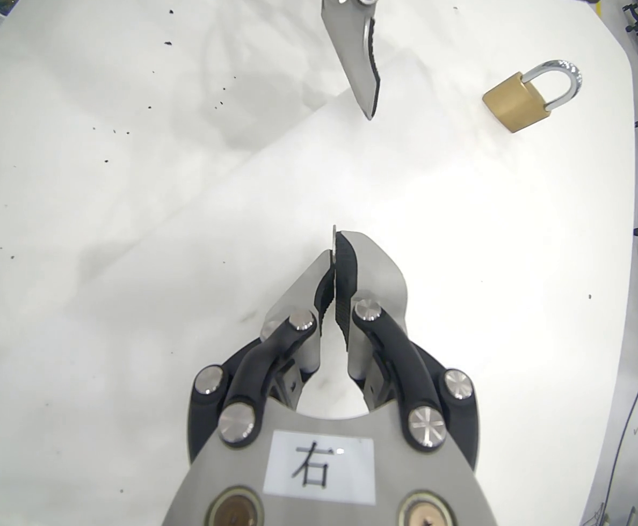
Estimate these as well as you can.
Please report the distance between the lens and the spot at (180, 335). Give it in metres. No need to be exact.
That's 0.13 metres.
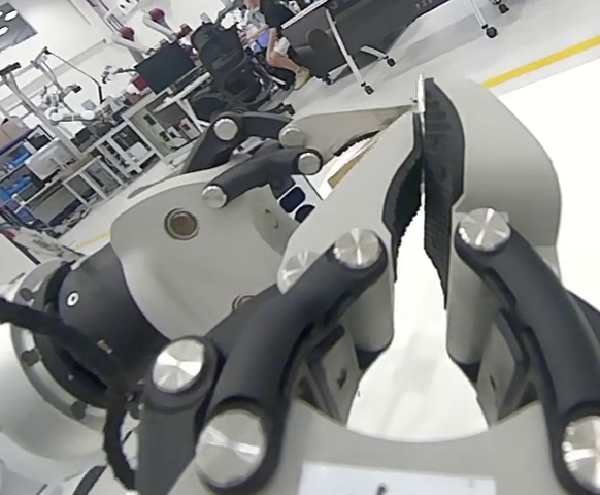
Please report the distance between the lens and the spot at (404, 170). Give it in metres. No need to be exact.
That's 0.11 metres.
